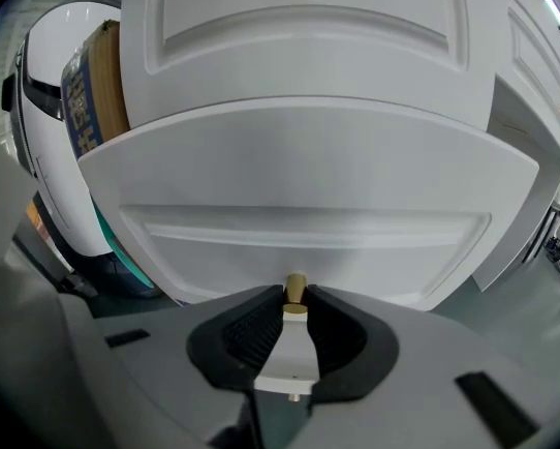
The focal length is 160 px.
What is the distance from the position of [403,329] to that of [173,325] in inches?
3.78

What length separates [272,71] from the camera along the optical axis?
6.9cm

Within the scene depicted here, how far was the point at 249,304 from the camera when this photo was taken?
0.081 m

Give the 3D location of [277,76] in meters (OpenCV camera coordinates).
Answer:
(-0.003, -0.087, 0.070)

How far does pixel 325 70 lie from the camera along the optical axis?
6.3cm

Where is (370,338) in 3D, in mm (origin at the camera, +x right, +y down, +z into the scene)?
(34, 45, 48)

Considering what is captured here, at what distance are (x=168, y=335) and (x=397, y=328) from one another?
0.091 metres

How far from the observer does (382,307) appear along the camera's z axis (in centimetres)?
6.6

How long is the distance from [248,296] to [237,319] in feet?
0.072

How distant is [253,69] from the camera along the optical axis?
7.0cm

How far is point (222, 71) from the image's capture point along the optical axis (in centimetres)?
7.3

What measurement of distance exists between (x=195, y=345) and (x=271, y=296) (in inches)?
2.06

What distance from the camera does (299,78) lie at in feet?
0.223

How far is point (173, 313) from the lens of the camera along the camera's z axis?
0.209 ft

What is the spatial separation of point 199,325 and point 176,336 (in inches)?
0.45

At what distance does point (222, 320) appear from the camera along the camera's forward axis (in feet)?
0.215

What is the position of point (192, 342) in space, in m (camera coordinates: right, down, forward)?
(-0.034, 0.045, 0.049)
